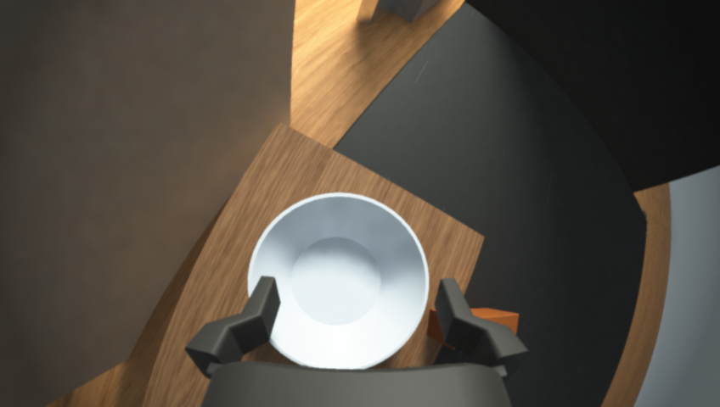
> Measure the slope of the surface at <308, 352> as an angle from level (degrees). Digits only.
48
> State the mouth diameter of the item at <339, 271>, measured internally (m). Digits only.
0.114
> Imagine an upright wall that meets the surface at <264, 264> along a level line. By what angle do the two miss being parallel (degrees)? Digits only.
42
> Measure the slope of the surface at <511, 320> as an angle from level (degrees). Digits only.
1
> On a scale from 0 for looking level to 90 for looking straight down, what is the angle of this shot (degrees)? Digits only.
72
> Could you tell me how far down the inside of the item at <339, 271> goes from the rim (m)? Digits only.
0.026
